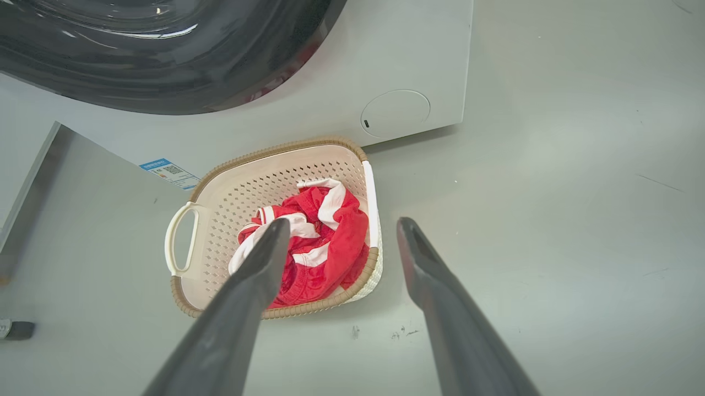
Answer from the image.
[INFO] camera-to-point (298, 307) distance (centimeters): 30.7
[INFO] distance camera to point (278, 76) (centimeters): 32.7
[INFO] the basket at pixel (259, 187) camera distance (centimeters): 46.6
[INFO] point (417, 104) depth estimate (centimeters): 41.9
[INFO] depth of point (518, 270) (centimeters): 36.3
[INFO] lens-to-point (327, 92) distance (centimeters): 38.5
